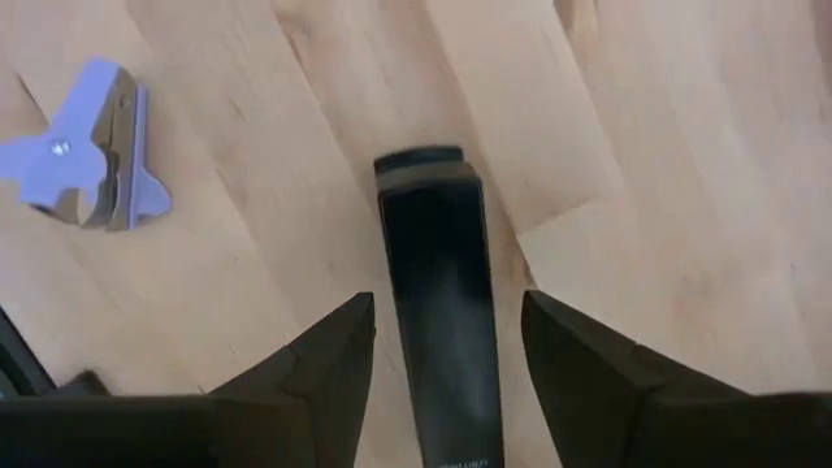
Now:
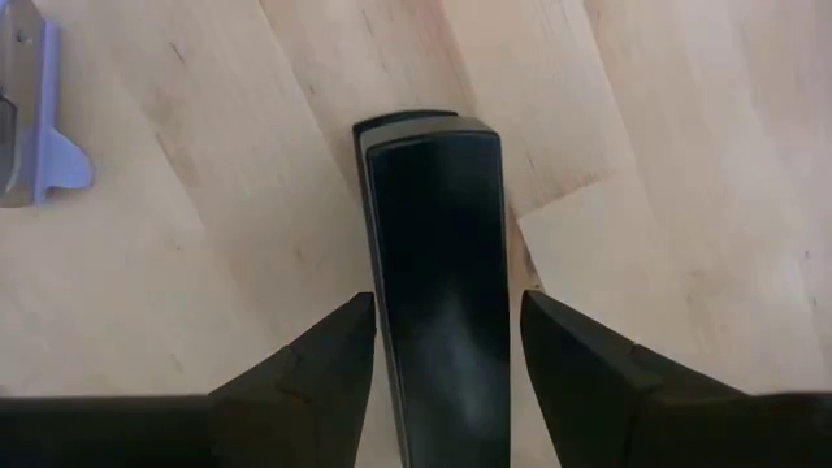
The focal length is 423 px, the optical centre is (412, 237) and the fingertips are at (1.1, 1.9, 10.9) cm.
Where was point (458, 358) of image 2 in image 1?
[455, 353]
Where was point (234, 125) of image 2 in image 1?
[279, 161]
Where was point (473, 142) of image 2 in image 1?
[462, 188]
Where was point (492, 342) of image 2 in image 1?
[482, 341]
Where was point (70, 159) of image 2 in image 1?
[154, 192]
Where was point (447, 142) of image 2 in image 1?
[442, 188]
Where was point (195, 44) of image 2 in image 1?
[248, 98]
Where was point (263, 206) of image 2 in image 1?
[302, 226]
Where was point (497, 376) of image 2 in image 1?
[488, 369]
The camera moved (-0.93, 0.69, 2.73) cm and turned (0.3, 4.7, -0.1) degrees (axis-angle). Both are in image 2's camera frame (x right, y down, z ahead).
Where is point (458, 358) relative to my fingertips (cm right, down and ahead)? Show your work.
Same point in image 1: (455, 353)
Lens distortion: small
With the camera's turn undone = (455, 353) rotated by (-0.3, -4.7, 0.1) degrees = (420, 355)
Disparity in x = 420 - 458 = -38 px
Pixels from centre = 420 - 412 = 8 px
Depth = (focal length × move right - pixels from centre × move ahead) / disparity = (423 × (-0.93) - 8 × 2.73) / (-38) = (-393.39 - 21.84) / (-38) = -415.23 / (-38) = 10.9 cm
Right of the camera = (x - centre x) × depth / focal length = (458 - 412) × 10.9 / 423 = 1.2 cm
Down from the camera = (y - centre y) × depth / focal length = (358 - 237) × 10.9 / 423 = 3.1 cm
From the fingertips = (right, down, depth) - fingertips = (1.2, 3.1, 10.9) - (1.1, 1.9, 10.9) = (0.1, 1.2, 0.0) cm
Between the fingers? maybe
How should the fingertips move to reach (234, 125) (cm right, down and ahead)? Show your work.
Same point in image 1: (279, 161)
Lens distortion: small
With the camera's turn undone = (279, 161) rotated by (-0.3, -4.7, 0.1) degrees = (240, 161)
Disparity in y = 161 - 125 = 36 px
Pixels from centre = 161 - 237 = -76 px
Depth = (focal length × move down - pixels from centre × move ahead) / disparity = (423 × 0.69 - (-76) × 2.73) / 36 = (291.87 - (-207.48)) / 36 = 499.35 / 36 = 13.9 cm
Right of the camera = (x - centre x) × depth / focal length = (234 - 412) × 13.9 / 423 = -5.8 cm
Down from the camera = (y - centre y) × depth / focal length = (125 - 237) × 13.9 / 423 = -3.7 cm
From the fingertips = (right, down, depth) - fingertips = (-5.8, -3.7, 13.9) - (1.1, 1.9, 10.9) = (-6.9, -5.6, 3.0) cm
Between the fingers? no
